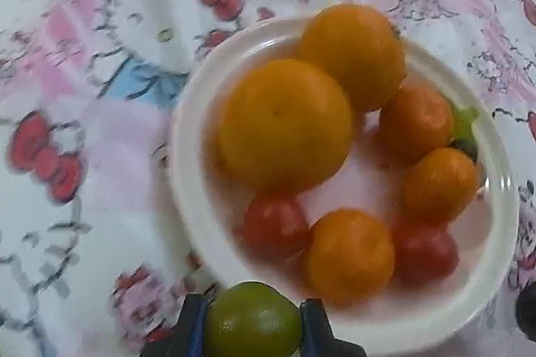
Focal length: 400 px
Operator: Grasp planning: width of the small red tomato located at x=276, y=231?
[A] 1.2 in
[B] 1.8 in
[C] 0.7 in
Robot: [A]
Operator: The tangerine located at x=348, y=39 — depth?
[A] 7.2 in
[B] 1.8 in
[C] 3.6 in
[D] 0.9 in
Robot: [A]
Operator: How far off is the small red tomato located at x=276, y=231 from whoever took this picture?
[A] 9.9 in
[B] 4.8 in
[C] 6.9 in
[D] 3.3 in
Robot: [C]
